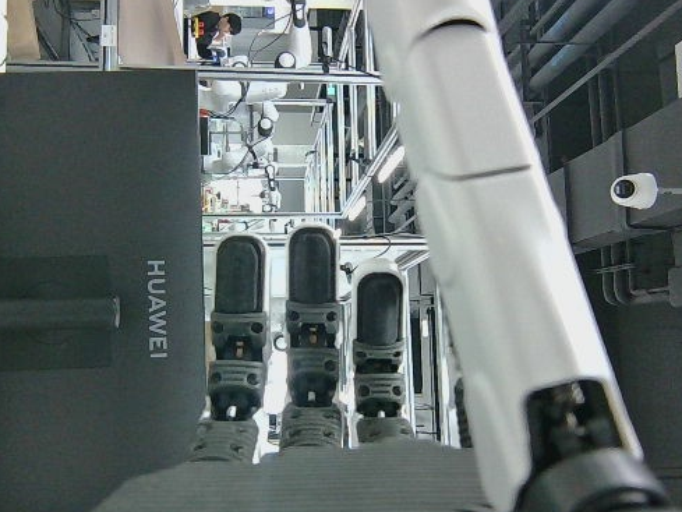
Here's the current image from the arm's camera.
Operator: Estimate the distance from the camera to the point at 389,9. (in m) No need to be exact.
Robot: 0.18 m
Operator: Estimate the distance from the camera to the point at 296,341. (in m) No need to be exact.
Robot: 0.22 m
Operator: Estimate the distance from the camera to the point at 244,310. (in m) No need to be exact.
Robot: 0.21 m
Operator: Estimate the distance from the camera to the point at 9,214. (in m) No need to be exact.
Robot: 0.69 m
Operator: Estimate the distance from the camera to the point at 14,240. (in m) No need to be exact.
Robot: 0.69 m
